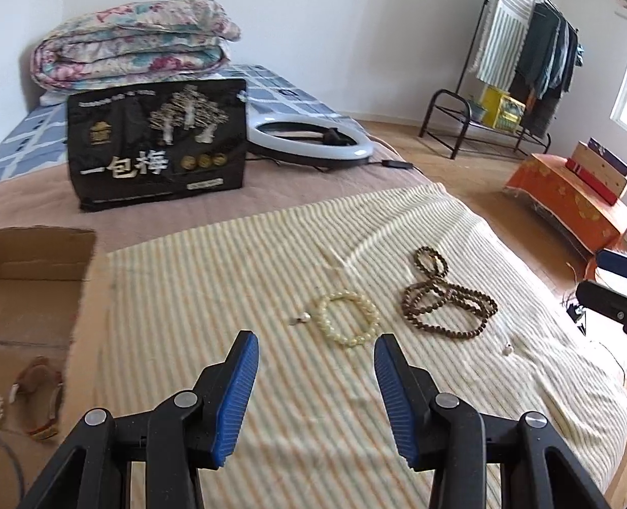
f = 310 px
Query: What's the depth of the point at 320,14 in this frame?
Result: Around 131.6 cm.
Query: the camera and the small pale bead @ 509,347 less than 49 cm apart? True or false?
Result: True
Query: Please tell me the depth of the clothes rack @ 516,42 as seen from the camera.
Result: Looks like 139.8 cm.
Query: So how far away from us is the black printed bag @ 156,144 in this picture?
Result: It's 33.0 cm away.
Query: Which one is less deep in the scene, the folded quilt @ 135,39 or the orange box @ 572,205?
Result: The folded quilt is closer.
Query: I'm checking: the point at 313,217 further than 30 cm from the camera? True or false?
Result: True
